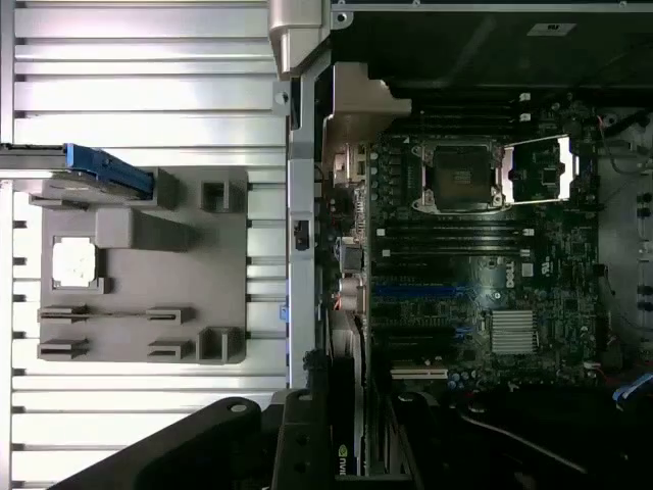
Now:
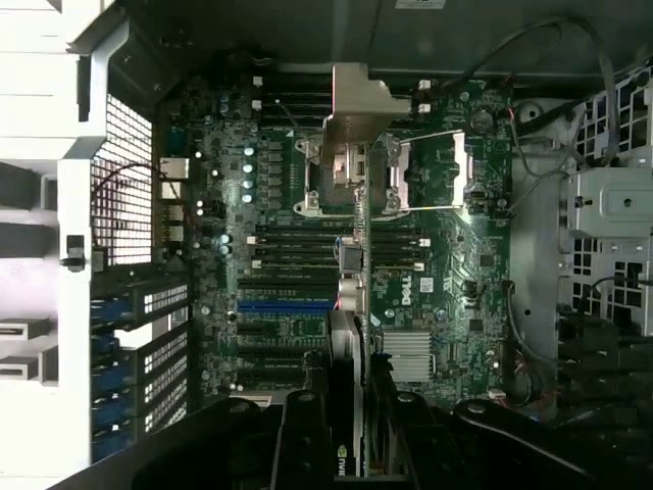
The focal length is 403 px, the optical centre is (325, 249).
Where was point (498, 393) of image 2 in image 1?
[593, 363]
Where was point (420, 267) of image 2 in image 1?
[527, 254]
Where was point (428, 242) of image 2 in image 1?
[532, 232]
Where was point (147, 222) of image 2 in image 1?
hidden
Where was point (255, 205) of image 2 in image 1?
[378, 203]
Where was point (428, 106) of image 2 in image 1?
[528, 116]
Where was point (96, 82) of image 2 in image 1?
[305, 97]
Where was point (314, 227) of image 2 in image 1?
[430, 220]
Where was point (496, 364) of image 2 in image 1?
[592, 338]
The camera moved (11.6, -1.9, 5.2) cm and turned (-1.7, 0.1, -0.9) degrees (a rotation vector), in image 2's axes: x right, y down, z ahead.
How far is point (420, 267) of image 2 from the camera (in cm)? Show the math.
In image 1: (527, 254)
Lens distortion: small
With the camera's turn undone = (527, 254) rotated by (1.7, -0.1, 0.9) degrees = (526, 245)
Shift in x = 526 - 420 = 106 px
Pixels from centre = 526 - 325 = 201 px
Depth = (focal length · move right - pixels from centre · move ahead) / shift = (403 · 11.6 - 201 · 5.2) / 106 = (4674.8 - 1045.2) / 106 = 3629.6 / 106 = 34.2 cm
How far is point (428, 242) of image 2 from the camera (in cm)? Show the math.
In image 1: (532, 232)
Lens distortion: small
With the camera's turn undone = (532, 232) rotated by (1.7, -0.1, 0.9) degrees = (532, 223)
Shift in x = 532 - 428 = 104 px
Pixels from centre = 532 - 325 = 207 px
Depth = (focal length · move right - pixels from centre · move ahead) / shift = (403 · 11.6 - 207 · 5.2) / 104 = (4674.8 - 1076.4) / 104 = 3598.4 / 104 = 34.6 cm
